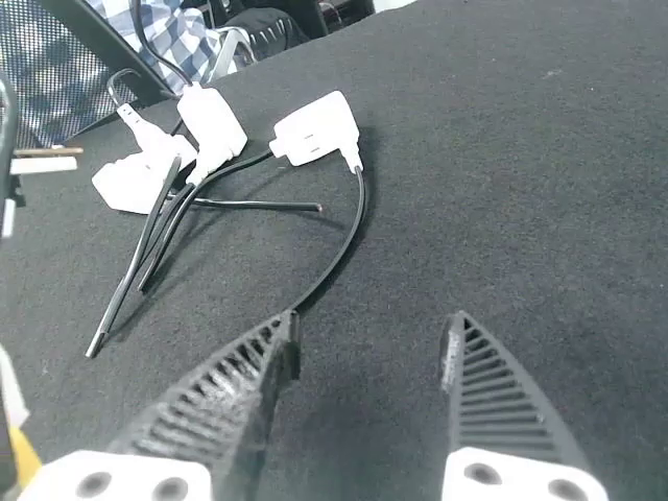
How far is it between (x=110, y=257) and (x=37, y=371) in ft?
0.269

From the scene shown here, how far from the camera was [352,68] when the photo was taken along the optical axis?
1.142 feet

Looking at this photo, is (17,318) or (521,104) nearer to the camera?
(521,104)

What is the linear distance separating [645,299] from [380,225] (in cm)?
12.1

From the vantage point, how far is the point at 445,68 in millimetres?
308

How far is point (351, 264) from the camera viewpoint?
24.6cm

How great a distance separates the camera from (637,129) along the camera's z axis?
22.8cm

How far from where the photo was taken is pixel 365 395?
0.668 feet

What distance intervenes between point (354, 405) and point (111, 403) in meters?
0.137

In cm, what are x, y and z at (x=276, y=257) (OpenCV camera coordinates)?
(-3.0, 0.7, 26.8)

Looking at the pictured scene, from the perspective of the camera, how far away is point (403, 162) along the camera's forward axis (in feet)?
0.897

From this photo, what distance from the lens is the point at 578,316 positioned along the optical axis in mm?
190

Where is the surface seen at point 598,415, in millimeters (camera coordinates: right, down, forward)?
(96, 61, 169)

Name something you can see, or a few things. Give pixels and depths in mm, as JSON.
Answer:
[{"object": "black mat", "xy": [543, 158], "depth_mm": 239}, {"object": "white connector block", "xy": [313, 132], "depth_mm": 287}]

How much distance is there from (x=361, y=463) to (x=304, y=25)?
951 mm

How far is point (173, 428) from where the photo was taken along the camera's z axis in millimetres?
91

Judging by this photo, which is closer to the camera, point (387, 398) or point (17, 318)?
point (387, 398)

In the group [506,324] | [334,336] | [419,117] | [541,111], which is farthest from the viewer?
[419,117]
